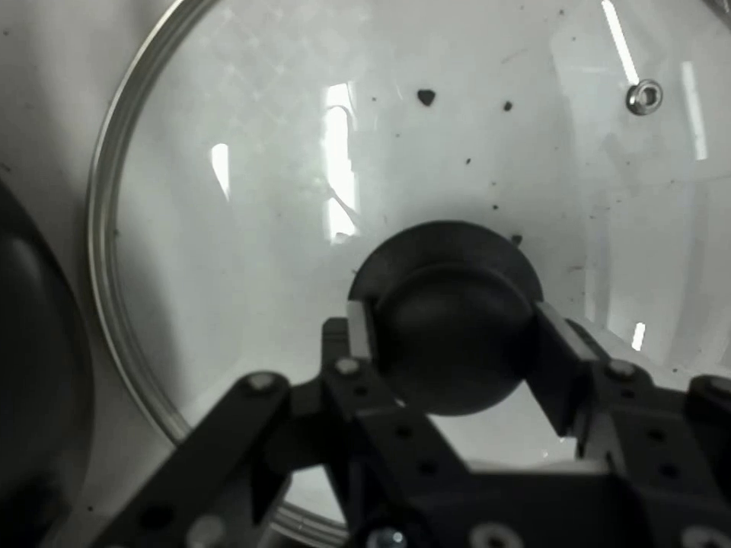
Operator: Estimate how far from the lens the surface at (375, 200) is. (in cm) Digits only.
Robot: 19.3
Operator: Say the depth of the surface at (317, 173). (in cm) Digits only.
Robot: 19.1
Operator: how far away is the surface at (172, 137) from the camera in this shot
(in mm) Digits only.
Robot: 189
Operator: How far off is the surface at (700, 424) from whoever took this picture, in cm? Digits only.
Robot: 11.9
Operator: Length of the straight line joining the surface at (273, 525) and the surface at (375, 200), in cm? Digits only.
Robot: 13.6
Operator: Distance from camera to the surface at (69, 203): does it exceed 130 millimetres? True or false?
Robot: True.
